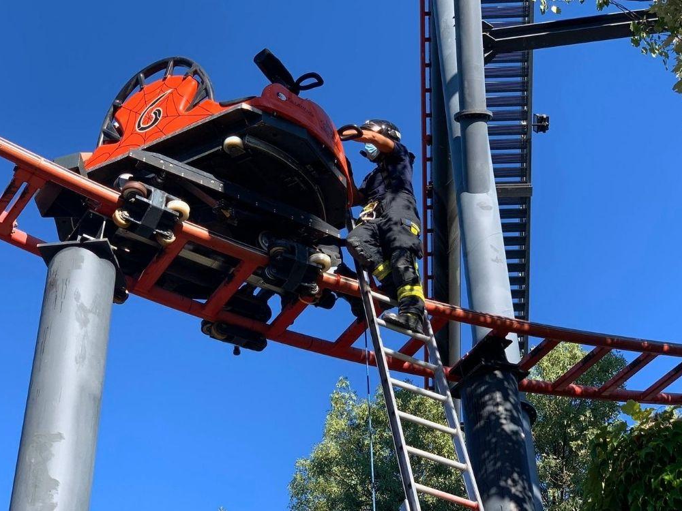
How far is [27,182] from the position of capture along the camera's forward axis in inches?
244

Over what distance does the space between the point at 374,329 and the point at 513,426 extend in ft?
4.19

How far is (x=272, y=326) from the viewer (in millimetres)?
7502

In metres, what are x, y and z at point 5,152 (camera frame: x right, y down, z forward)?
(-2.19, -0.67, 5.97)

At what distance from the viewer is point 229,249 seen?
261 inches

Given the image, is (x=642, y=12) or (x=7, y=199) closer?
(x=7, y=199)

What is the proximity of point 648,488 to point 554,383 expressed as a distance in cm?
346

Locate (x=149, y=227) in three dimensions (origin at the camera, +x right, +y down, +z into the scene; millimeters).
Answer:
(-1310, -189, 6287)

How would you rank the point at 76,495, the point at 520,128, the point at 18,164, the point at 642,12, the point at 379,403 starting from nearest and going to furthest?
the point at 76,495
the point at 18,164
the point at 642,12
the point at 520,128
the point at 379,403

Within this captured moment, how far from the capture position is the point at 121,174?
268 inches

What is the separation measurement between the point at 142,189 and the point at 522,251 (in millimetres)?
9169

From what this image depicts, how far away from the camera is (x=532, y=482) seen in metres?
7.09

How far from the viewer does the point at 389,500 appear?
62.8 feet

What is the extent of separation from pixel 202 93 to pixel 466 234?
267 centimetres

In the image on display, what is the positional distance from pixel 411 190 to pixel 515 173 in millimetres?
6702

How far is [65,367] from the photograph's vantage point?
5.32 m

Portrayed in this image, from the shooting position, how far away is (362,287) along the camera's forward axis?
7.15m

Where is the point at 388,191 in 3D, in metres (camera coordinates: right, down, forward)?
(0.38, -0.51, 7.44)

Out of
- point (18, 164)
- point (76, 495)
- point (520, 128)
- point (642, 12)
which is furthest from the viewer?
point (520, 128)

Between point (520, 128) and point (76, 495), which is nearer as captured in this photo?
point (76, 495)

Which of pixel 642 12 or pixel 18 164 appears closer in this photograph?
pixel 18 164

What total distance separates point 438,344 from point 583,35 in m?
4.67

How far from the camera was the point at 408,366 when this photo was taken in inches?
306
